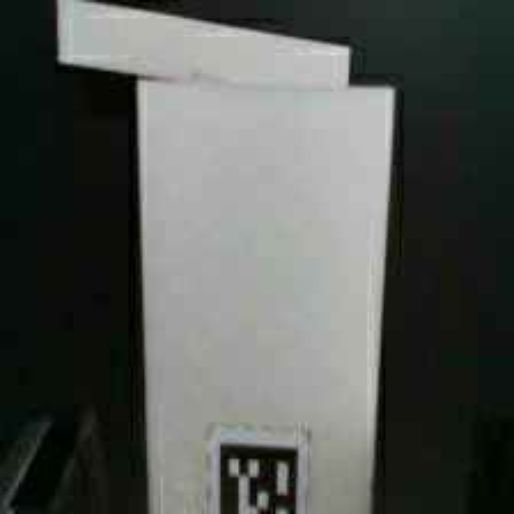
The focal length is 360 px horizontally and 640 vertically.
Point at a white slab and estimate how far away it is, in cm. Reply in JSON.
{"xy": [99, 35], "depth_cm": 20.9}
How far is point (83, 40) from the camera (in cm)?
20.9
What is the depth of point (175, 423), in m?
0.090
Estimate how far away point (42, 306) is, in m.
0.253
